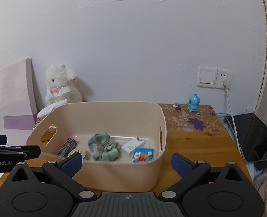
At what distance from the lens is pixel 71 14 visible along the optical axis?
459 mm

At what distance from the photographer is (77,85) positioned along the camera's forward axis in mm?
617

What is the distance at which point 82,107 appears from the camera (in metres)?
0.389

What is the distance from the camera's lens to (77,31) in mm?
496

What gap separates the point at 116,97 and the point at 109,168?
0.458 m

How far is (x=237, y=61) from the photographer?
0.483 m

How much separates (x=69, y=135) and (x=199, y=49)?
0.589 meters

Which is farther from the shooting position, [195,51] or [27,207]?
[195,51]

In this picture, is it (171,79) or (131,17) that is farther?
(171,79)

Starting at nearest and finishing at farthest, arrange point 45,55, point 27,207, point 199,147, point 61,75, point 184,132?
point 27,207 < point 199,147 < point 184,132 < point 61,75 < point 45,55

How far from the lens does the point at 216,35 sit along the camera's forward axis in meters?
0.448

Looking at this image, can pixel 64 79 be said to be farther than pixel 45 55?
No

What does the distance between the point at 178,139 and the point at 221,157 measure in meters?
0.148

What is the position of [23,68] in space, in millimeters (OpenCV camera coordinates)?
(-558, -223, 528)

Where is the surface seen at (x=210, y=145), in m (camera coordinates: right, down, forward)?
(0.239, 0.107, 0.372)

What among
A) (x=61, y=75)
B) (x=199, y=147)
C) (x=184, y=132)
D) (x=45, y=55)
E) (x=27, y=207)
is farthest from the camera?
(x=45, y=55)

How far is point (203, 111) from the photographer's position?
551 mm

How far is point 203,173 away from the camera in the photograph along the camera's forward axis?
0.071m

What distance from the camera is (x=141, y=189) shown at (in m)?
0.242

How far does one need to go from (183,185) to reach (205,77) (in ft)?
1.913

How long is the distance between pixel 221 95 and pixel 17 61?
1103 mm

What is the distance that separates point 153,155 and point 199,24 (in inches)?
20.51

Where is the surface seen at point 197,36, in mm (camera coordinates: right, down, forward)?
(256, -296, 468)
